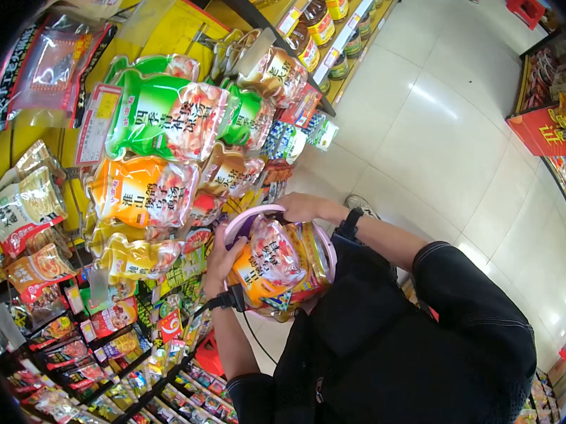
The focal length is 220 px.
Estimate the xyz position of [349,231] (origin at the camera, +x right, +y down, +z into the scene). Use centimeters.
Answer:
(13.0, 3.7, 41.0)

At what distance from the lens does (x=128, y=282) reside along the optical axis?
1.835 feet

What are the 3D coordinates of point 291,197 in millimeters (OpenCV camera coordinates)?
(19, -32, 488)

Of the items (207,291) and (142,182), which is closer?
(142,182)

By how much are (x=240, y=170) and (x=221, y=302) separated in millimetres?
304

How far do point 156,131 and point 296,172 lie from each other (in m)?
1.094

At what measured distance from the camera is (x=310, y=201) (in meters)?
0.472

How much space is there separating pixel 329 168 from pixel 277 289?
97.5 centimetres

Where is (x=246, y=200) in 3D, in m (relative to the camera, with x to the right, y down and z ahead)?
(-0.134, -0.043, 0.795)

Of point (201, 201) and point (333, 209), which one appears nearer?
point (333, 209)

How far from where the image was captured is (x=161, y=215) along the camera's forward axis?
0.368 metres

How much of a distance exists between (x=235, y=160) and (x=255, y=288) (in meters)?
0.298

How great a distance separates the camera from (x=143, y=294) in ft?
2.633

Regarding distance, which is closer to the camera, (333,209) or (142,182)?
(142,182)

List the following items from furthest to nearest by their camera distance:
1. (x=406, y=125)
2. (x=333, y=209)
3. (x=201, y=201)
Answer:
1. (x=406, y=125)
2. (x=201, y=201)
3. (x=333, y=209)

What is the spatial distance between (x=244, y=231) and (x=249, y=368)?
1.149 feet

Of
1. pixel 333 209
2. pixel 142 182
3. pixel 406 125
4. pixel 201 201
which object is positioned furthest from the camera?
pixel 406 125

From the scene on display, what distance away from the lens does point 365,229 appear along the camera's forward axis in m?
0.383

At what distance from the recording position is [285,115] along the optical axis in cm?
67.4

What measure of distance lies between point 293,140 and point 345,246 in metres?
0.454

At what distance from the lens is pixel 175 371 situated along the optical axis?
144.3 cm

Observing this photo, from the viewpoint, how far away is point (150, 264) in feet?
1.216

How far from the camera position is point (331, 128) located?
101.9 cm
